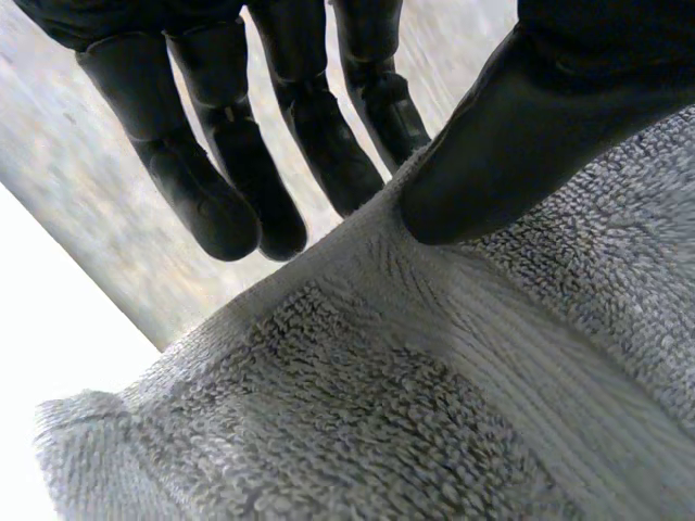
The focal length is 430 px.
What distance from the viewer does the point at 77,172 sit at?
57.2 centimetres

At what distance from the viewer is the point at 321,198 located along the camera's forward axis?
2.077 ft

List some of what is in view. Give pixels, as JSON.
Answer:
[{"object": "towel", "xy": [380, 402]}]

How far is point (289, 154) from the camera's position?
61.2 cm

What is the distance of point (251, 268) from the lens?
64.0 centimetres

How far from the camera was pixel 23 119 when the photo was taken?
548 mm

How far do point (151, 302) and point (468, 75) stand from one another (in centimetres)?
57.7

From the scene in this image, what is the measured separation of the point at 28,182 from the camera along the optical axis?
56.6 cm

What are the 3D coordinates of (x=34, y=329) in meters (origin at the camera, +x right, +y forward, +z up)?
(-0.357, 0.480, -0.074)

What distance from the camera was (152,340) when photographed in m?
0.639

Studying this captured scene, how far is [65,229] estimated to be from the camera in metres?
0.586

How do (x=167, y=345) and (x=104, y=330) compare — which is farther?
(x=167, y=345)

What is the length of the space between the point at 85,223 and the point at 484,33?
2.072 ft

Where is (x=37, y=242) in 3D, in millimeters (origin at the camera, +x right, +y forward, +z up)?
(-412, 560, 29)

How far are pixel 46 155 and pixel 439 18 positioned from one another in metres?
0.571

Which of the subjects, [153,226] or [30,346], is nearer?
[30,346]

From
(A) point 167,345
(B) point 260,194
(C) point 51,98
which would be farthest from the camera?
(A) point 167,345

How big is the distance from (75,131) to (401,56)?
456 mm
